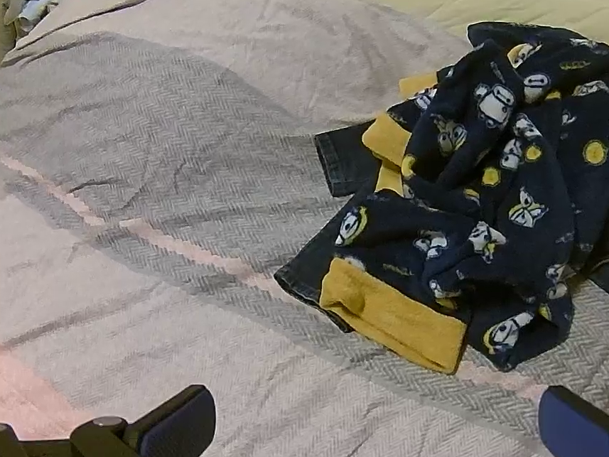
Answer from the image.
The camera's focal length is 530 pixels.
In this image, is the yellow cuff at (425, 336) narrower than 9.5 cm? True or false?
True

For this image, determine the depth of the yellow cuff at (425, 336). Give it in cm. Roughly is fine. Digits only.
50

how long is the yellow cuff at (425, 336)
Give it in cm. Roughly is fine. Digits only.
15

